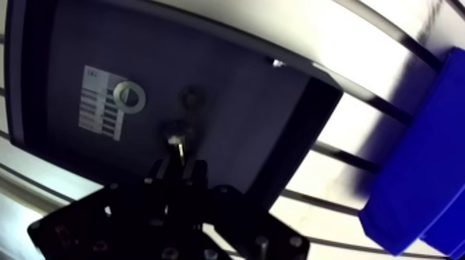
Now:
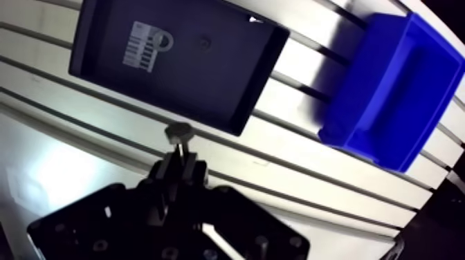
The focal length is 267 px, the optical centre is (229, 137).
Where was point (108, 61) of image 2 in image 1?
[61, 123]
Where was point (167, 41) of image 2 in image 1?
[136, 98]
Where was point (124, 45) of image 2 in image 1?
[77, 100]
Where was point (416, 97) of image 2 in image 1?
out of view
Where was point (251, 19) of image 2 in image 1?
[275, 62]
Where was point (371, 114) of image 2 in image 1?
hidden
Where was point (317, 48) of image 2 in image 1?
[370, 99]
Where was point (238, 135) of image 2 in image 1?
hidden
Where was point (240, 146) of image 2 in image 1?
hidden
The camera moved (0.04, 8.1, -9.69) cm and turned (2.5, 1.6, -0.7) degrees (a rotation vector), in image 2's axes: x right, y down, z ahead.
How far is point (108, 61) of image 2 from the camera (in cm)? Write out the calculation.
Same point in image 1: (61, 123)
Lens distortion: too large to triangulate
Depth by eye ≈ 27.1 cm
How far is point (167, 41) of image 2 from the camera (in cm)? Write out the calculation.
Same point in image 1: (136, 98)
Lens distortion: too large to triangulate
Depth by eye ≈ 26.1 cm
